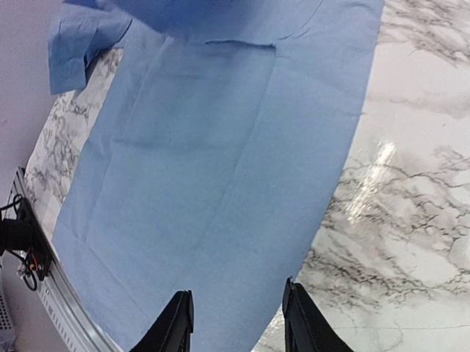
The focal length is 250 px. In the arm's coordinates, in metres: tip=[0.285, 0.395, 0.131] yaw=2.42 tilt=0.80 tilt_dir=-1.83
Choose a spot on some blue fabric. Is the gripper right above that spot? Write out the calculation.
Blue fabric: pixel (214, 153)
Spot straight below the gripper: (288, 266)
Error right in the picture ≈ -0.068 m
Error up in the picture ≈ 0.108 m
Picture right, in the arm's axes = (cos(yaw), sin(yaw)) = (cos(2.42), sin(2.42)) = (-0.751, 0.661)
Picture up, in the arm's axes = (-sin(yaw), cos(yaw)) = (-0.661, -0.751)
Move = error right · picture right + error up · picture up = -0.068 · (-0.751, 0.661) + 0.108 · (-0.661, -0.751) = (-0.020, -0.126) m
New position = tip + move = (0.285, 0.395) + (-0.020, -0.126) = (0.265, 0.269) m
Length of the move = √((-0.020)² + (-0.126)²) = 0.128 m
Lined up (within 0.02 m)? 0.128 ≥ 0.02, so no
